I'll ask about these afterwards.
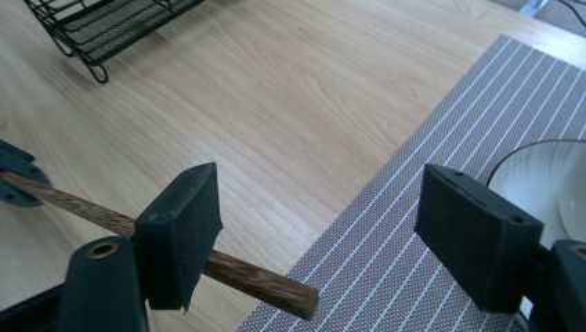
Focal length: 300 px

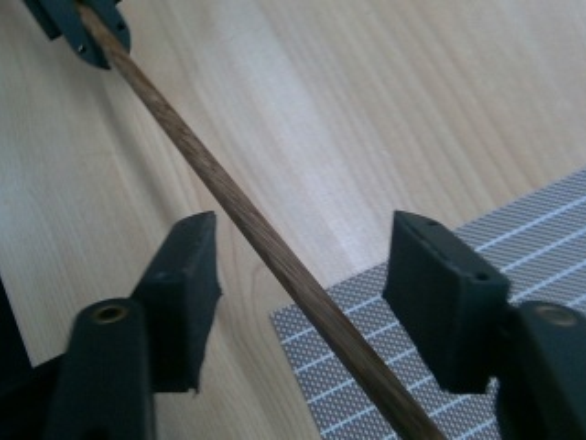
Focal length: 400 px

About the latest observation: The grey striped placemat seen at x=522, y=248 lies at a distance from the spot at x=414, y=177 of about 2.3 in.
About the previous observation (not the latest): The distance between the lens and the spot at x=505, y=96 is 11.7 in.
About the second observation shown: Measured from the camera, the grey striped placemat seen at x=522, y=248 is 7.3 in away.
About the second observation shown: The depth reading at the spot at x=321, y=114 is 7.4 in.
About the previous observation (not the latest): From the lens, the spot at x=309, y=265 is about 8.2 in away.
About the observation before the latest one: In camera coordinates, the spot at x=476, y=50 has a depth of 13.2 in.
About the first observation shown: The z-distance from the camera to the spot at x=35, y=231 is 8.6 in.
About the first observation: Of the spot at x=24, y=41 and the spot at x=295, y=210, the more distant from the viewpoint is the spot at x=24, y=41.
